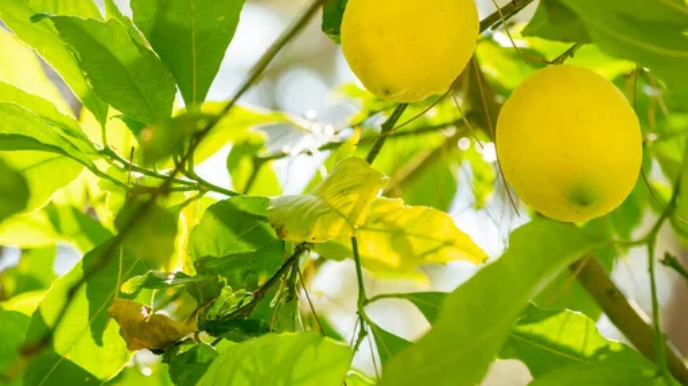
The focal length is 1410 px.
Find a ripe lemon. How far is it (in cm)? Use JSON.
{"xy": [570, 143], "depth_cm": 59.8}
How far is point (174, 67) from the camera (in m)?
0.716
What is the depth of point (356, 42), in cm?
61.5
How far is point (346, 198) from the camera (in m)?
0.617
